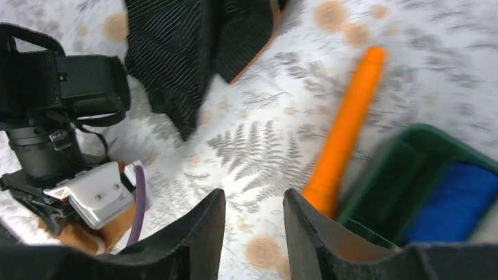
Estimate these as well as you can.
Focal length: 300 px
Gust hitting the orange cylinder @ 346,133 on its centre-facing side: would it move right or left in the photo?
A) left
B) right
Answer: B
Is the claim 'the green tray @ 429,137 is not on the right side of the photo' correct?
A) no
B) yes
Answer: A
